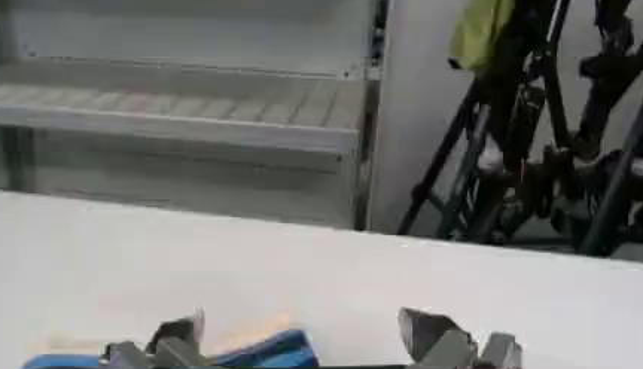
Question: closer one? the surface at (554, 165) / the surface at (639, 2)
Answer: It's the surface at (554, 165).

Question: Based on this photo, what's the distance between the surface at (527, 313) and the surface at (554, 165), in centimetres?
Answer: 65.4 cm or so.

Question: 54 cm — is the surface at (613, 189) closer than that to the camera? (yes/no)
Answer: No.

Question: Could you check if the surface at (527, 313) is closer to the camera than 10 cm? (yes/no)
Answer: No.

